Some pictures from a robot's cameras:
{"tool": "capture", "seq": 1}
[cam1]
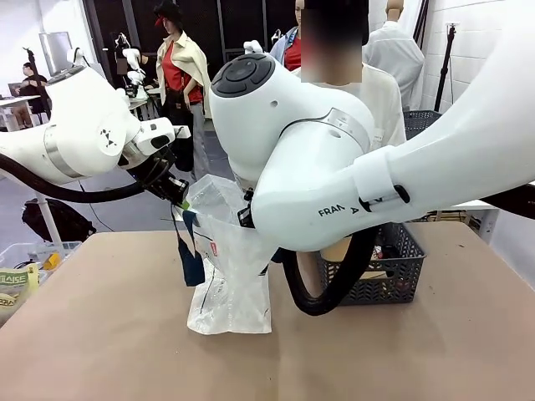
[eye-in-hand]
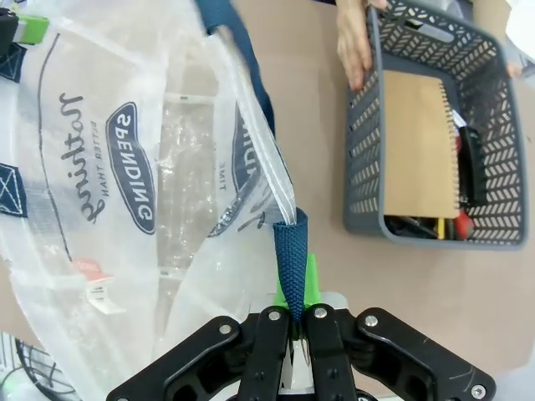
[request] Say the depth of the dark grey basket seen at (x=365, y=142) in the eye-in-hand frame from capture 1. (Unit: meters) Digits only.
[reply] 0.295
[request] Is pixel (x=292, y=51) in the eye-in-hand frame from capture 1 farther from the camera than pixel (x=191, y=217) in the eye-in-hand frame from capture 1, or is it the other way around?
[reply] pixel (x=292, y=51) in the eye-in-hand frame from capture 1
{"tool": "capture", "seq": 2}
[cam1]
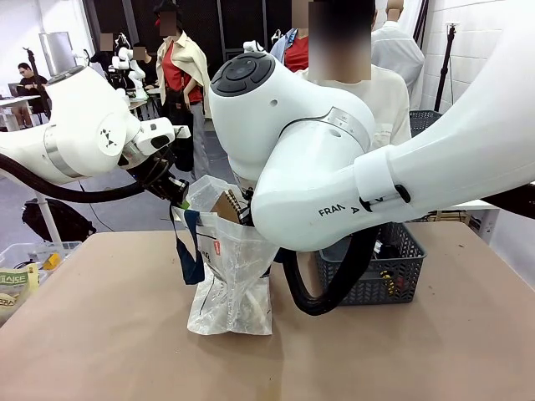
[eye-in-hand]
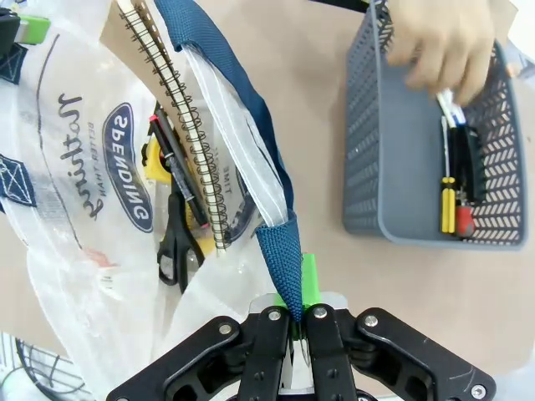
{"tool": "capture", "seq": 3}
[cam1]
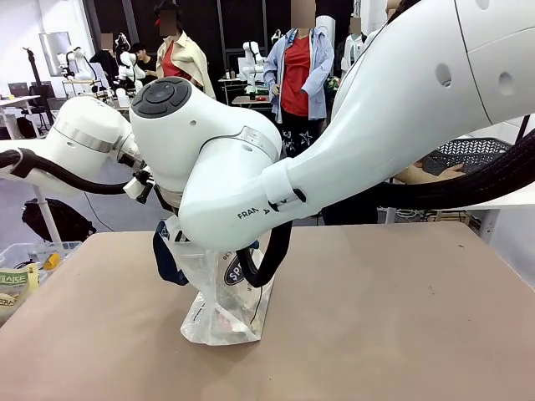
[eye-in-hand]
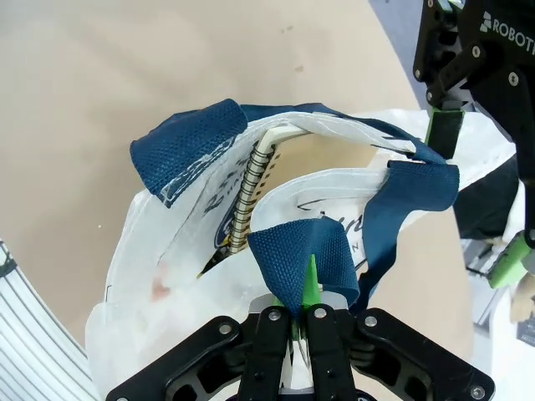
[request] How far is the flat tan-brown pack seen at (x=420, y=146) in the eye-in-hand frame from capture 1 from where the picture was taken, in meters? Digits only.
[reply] 0.330
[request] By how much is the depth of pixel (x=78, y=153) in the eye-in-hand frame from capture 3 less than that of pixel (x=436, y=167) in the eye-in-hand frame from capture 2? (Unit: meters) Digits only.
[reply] 0.118
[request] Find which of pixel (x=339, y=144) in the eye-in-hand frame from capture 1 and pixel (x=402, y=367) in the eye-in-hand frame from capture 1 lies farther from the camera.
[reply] pixel (x=339, y=144) in the eye-in-hand frame from capture 1
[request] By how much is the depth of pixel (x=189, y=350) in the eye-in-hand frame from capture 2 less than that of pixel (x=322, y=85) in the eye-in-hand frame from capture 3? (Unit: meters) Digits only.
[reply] 0.311
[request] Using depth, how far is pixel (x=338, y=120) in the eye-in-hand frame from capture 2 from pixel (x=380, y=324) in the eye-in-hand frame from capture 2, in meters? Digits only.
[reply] 0.339
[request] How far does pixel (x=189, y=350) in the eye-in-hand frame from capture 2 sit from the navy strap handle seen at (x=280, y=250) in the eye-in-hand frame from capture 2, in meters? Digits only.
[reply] 0.050
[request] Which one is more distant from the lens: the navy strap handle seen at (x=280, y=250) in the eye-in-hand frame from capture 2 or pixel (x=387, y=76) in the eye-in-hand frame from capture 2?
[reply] pixel (x=387, y=76) in the eye-in-hand frame from capture 2
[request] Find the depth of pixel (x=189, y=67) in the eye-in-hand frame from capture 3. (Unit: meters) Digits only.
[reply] 0.320
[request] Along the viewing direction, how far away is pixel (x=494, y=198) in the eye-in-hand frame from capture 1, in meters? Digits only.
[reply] 0.319
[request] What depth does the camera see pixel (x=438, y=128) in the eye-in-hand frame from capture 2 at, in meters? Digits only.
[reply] 0.397
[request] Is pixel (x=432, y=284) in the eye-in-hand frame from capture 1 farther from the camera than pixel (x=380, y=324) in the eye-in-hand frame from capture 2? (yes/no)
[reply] yes
